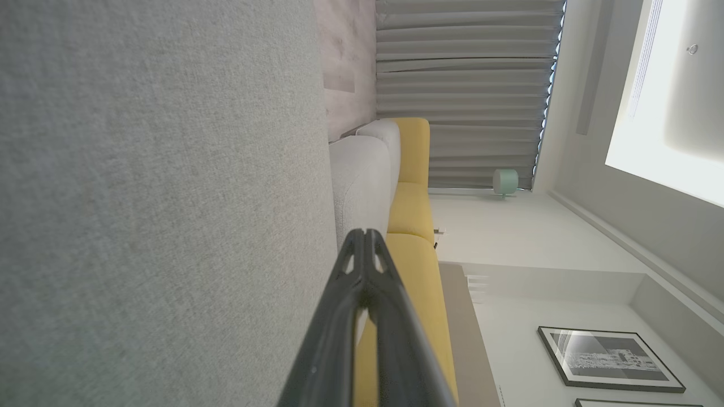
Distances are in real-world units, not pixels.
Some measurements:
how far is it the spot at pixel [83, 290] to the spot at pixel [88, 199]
Roughly 40 mm.
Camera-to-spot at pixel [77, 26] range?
Roughly 110 mm.
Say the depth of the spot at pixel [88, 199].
Roughly 116 mm.
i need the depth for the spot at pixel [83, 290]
Roughly 113 mm.
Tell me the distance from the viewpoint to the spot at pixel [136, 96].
Roughly 135 mm.
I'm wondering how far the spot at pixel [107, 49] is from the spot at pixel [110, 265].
Roughly 102 mm.
